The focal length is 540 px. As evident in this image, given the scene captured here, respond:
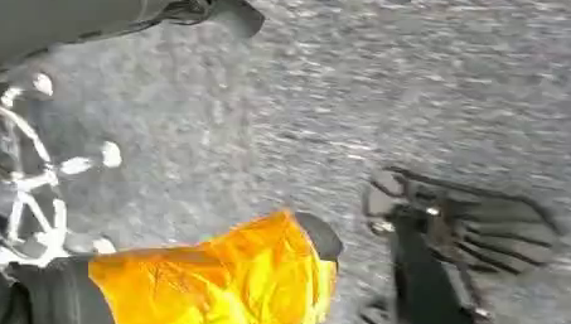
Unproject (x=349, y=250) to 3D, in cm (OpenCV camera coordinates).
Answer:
(8.8, 11.9, 73.1)

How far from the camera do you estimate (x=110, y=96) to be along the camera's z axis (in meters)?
0.900

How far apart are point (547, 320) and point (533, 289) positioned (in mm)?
41

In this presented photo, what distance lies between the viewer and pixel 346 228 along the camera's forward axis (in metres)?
0.724

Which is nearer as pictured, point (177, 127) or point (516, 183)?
point (516, 183)

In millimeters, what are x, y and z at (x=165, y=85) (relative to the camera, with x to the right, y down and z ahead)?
(-178, -117, 828)

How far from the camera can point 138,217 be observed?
94.2 cm

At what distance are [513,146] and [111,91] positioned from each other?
0.627m

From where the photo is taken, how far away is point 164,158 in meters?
0.873

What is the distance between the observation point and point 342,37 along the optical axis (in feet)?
2.137

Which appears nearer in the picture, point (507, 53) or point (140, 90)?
point (507, 53)

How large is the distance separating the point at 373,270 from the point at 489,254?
0.164m

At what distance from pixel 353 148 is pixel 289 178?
0.113 meters

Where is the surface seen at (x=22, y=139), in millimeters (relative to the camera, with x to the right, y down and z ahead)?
(-478, -43, 1022)

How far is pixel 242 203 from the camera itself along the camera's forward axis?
0.811 metres

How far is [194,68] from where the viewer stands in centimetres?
78.9

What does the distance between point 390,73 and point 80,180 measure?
626 millimetres

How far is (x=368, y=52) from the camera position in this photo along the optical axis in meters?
0.639

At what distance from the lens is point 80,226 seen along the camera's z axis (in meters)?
1.033

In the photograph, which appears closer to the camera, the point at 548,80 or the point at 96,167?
the point at 548,80

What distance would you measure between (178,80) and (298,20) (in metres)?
0.227
